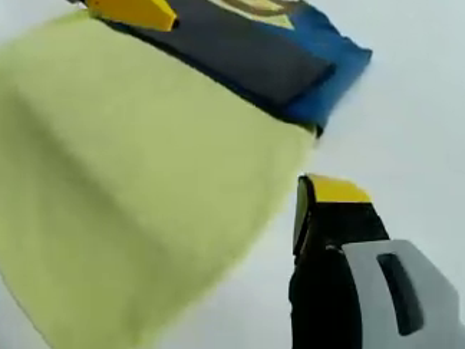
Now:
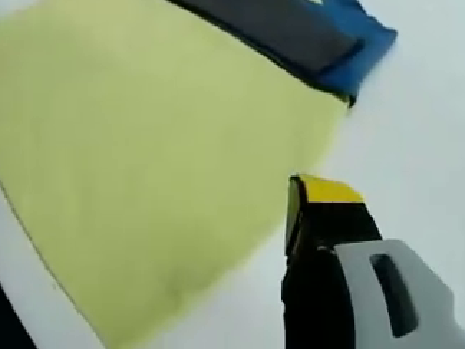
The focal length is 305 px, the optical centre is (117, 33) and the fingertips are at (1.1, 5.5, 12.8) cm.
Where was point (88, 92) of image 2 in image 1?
[53, 133]
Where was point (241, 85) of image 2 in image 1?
[204, 121]
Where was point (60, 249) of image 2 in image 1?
[30, 285]
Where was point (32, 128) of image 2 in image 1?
[2, 170]
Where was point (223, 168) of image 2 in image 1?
[184, 205]
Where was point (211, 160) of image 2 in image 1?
[172, 197]
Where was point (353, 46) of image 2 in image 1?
[324, 71]
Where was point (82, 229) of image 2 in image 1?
[48, 266]
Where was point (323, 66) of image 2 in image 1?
[291, 96]
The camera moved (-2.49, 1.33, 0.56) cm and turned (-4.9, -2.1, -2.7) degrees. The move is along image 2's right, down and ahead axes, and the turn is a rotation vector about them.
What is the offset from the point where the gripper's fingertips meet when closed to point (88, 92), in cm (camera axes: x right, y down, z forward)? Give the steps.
In image 1: (53, 133)
Lens distortion: too large to triangulate
Depth by eye ≈ 25.5 cm
Right of the camera = (x − centre x) × depth / focal length = (88 − 117) × 25.5 / 305 = -2.4 cm
Down from the camera = (y − centre y) × depth / focal length = (92 − 33) × 25.5 / 305 = 4.9 cm
From the fingertips = (right, down, depth) − fingertips = (-2.4, 4.9, 25.5) − (1.1, 5.5, 12.8) = (-3.5, -0.6, 12.7) cm
Is that point where the fingertips would close? no
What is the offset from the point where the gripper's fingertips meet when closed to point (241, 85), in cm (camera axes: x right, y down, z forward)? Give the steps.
In image 1: (204, 121)
Lens distortion: too large to triangulate
Depth by eye ≈ 23.5 cm
Right of the camera ≈ 10.3 cm
Down from the camera ≈ 4.3 cm
From the fingertips = (right, down, depth) − fingertips = (10.3, 4.3, 23.5) − (1.1, 5.5, 12.8) = (9.2, -1.2, 10.7) cm
Is that point where the fingertips would close? no
